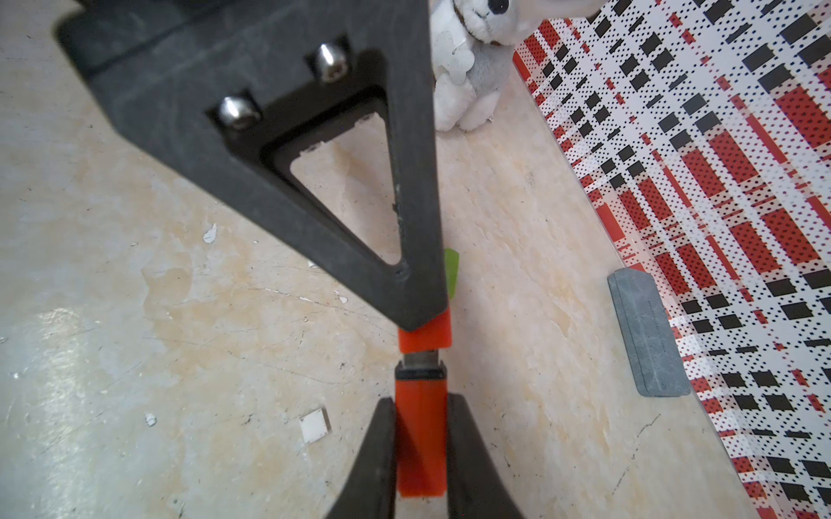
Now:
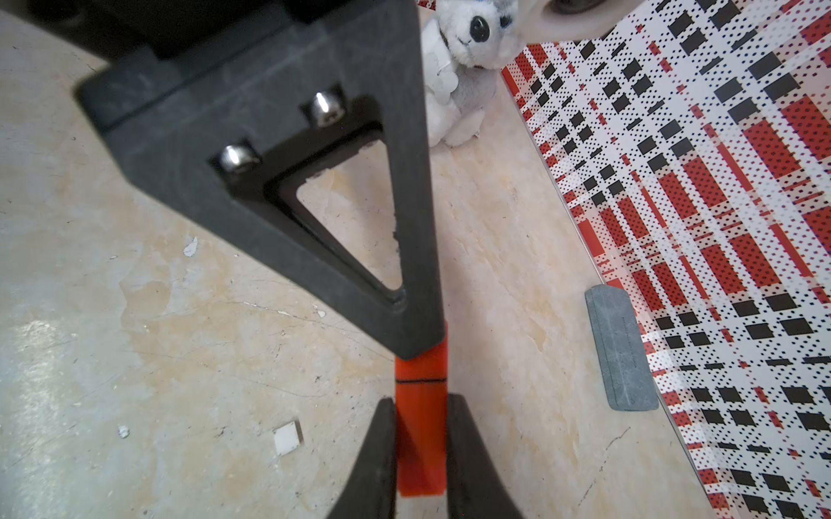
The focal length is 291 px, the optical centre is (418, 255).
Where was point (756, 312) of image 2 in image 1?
[792, 290]
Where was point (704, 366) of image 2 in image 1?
[735, 350]
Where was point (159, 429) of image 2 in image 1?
[185, 417]
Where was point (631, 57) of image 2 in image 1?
[650, 31]
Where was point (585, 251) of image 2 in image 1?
[605, 235]
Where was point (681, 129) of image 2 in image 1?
[705, 102]
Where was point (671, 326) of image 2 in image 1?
[699, 309]
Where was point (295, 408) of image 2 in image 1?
[321, 395]
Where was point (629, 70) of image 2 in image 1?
[648, 45]
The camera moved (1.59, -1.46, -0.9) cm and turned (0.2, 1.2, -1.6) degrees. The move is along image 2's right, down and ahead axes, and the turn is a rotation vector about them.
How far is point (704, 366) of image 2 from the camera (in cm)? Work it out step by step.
In image 1: (735, 350)
Lens distortion: small
Without the rotation = (735, 350) rotated by (-0.2, -1.2, 1.6) degrees = (720, 358)
Shift in x = 720 - 704 = 16 px
Pixels from centre = 720 - 418 = 302 px
Depth = (focal length · move right - pixels from centre · move ahead) / shift = (291 · 1.59 - 302 · (-0.9)) / 16 = (462.69 - (-271.8)) / 16 = 734.49 / 16 = 45.9 cm
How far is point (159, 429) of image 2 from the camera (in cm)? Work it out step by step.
In image 1: (185, 417)
Lens distortion: small, but non-square pixels can throw off triangulation
Depth ≈ 19.9 cm
